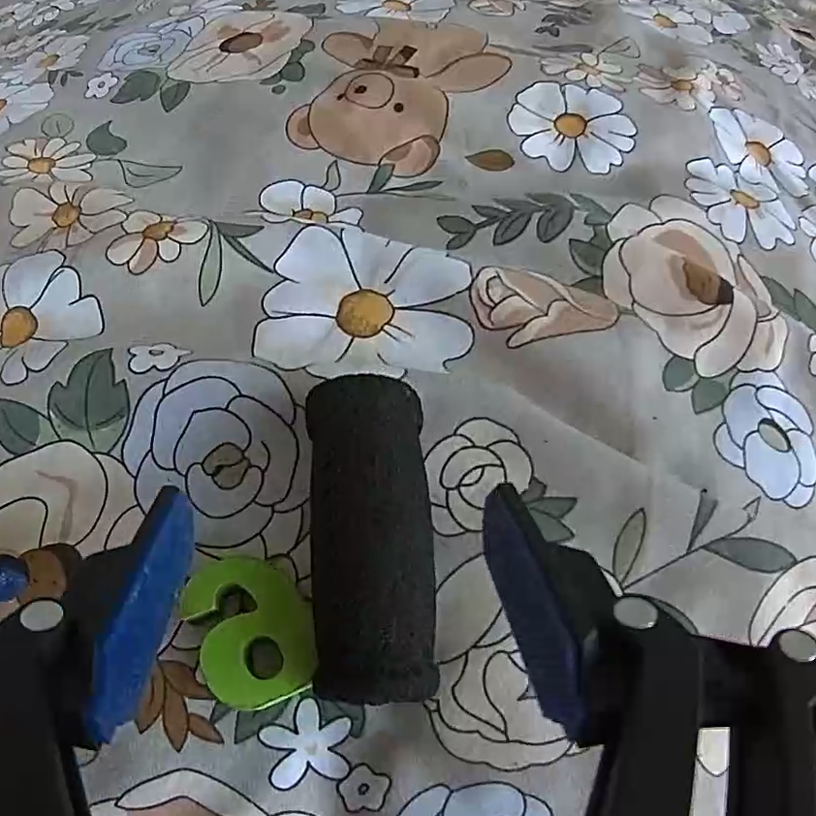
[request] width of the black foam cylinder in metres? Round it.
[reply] about 0.03 metres
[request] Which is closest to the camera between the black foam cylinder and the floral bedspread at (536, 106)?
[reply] the black foam cylinder
